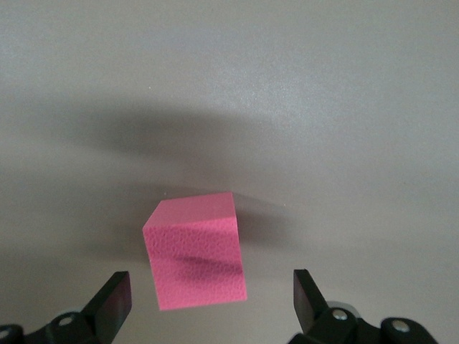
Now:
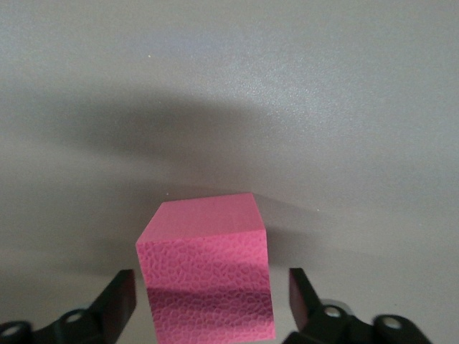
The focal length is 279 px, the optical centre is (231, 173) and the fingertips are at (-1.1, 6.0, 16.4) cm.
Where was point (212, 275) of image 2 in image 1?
[198, 251]
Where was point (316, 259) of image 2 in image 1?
[285, 244]
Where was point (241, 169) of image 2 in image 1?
[224, 172]
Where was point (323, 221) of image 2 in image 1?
[289, 213]
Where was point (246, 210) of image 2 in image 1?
[224, 204]
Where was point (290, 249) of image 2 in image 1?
[263, 236]
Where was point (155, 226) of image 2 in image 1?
[156, 216]
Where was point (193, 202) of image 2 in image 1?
[185, 199]
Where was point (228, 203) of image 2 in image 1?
[212, 200]
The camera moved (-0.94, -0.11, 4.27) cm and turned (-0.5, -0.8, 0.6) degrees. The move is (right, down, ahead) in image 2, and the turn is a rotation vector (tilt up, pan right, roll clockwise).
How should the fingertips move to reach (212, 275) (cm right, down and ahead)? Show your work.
In image 1: (198, 251)
Lens distortion: small
With the camera's turn undone = (198, 251) rotated by (0.5, 0.8, -0.6) degrees = (203, 249)
Shift in y = 249 − 275 = -26 px
Pixels from centre = 249 − 173 = 76 px
Depth = (focal length × move down − pixels from centre × move ahead) ÷ shift = (279 × (-0.11) − 76 × 4.27) ÷ (-26) = (-30.69 − 324.52) ÷ (-26) = -355.21 ÷ (-26) = 13.7 cm
Right of the camera = (x − centre x) × depth ÷ focal length = (212 − 231) × 13.7 ÷ 279 = -0.9 cm
Down from the camera = (y − centre y) × depth ÷ focal length = (275 − 173) × 13.7 ÷ 279 = 5.0 cm
From the fingertips = (right, down, depth) − fingertips = (-0.9, 5.0, 13.7) − (-1.1, 6.0, 16.4) = (0.2, -1.0, -2.7) cm
If I closed now, would that point be between the fingertips? maybe
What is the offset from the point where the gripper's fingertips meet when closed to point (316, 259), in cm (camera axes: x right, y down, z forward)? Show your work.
In image 1: (285, 244)
Lens distortion: small
With the camera's turn undone = (285, 244) rotated by (0.5, 0.8, -0.6) degrees = (290, 241)
Shift in x = 290 − 316 = -26 px
Pixels from centre = 290 − 231 = 59 px
Depth = (focal length × move right − pixels from centre × move ahead) ÷ shift = (279 × (-0.94) − 59 × 4.27) ÷ (-26) = (-262.26 − 251.93) ÷ (-26) = -514.19 ÷ (-26) = 19.8 cm
Right of the camera = (x − centre x) × depth ÷ focal length = (316 − 231) × 19.8 ÷ 279 = 6.0 cm
Down from the camera = (y − centre y) × depth ÷ focal length = (259 − 173) × 19.8 ÷ 279 = 6.1 cm
From the fingertips = (right, down, depth) − fingertips = (6.0, 6.1, 19.8) − (-1.1, 6.0, 16.4) = (7.1, 0.1, 3.4) cm
If I closed now, would that point be between the fingertips? no
